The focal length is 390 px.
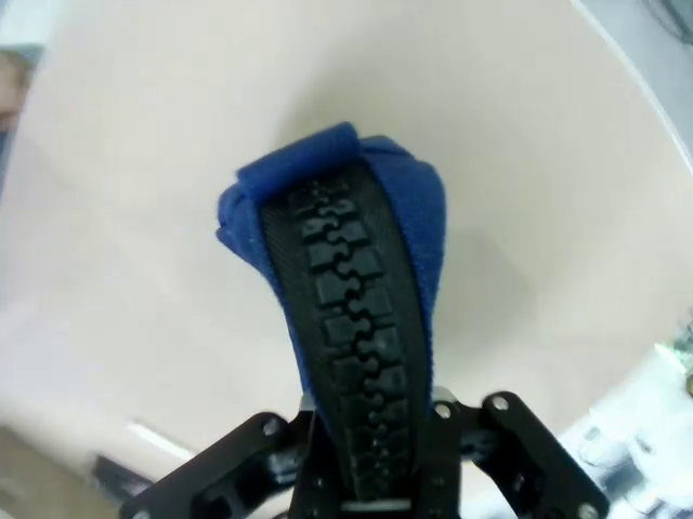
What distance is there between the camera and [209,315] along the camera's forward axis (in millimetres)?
278

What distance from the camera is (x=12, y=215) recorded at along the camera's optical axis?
0.783ft

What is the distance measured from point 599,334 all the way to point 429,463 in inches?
11.28

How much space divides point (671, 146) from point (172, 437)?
1.723ft

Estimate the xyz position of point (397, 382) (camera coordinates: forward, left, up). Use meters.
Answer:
(0.086, -0.012, -0.026)

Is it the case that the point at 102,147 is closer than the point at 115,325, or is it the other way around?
the point at 102,147

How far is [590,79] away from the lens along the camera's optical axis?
0.203 m

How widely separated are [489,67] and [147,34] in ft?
0.706

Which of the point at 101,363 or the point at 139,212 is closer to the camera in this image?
the point at 139,212

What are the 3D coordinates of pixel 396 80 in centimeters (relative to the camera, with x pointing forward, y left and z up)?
(20.9, -3.0, 11.0)

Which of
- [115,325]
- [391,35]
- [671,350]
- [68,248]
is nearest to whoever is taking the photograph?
[391,35]

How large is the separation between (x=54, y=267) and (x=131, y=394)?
0.138m

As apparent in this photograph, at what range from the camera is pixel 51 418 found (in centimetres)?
34.1

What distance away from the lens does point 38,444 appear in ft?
1.205

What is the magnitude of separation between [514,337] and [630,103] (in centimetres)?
20.5

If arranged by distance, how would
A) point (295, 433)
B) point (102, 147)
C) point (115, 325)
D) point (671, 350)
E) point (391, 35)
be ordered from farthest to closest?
point (671, 350)
point (115, 325)
point (102, 147)
point (391, 35)
point (295, 433)

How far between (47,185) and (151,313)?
0.133 metres

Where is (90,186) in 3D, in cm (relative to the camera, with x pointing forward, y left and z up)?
(23.3, 18.4, 5.8)

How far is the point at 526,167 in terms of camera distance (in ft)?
0.758

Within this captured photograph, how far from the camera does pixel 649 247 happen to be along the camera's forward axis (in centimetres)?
25.6

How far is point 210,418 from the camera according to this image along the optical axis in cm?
32.6

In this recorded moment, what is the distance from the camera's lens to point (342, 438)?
0.090m
